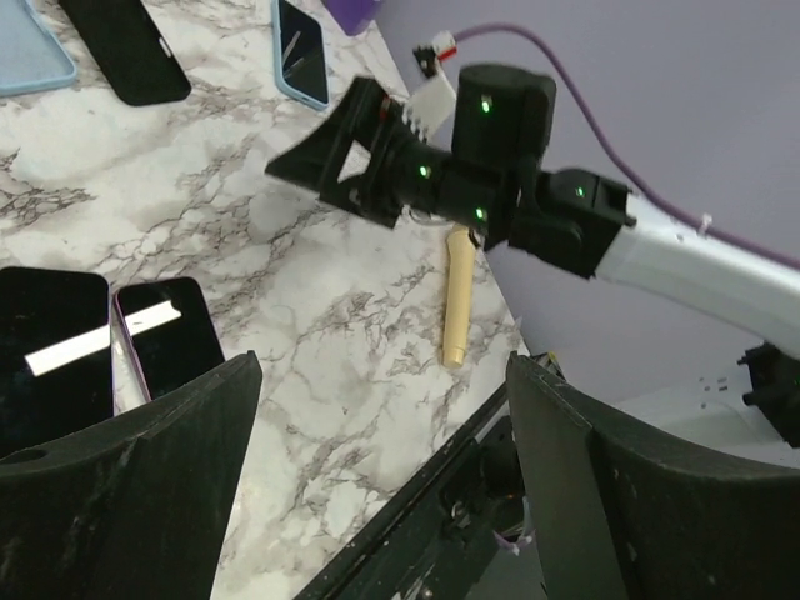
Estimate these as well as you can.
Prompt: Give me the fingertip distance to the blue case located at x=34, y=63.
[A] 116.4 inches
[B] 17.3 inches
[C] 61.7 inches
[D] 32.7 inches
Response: B

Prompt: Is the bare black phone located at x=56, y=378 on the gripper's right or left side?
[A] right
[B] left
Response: B

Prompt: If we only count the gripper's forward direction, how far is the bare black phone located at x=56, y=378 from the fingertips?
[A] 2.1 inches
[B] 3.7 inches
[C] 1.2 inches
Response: B

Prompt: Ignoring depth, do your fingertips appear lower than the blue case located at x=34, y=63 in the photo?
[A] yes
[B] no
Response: A

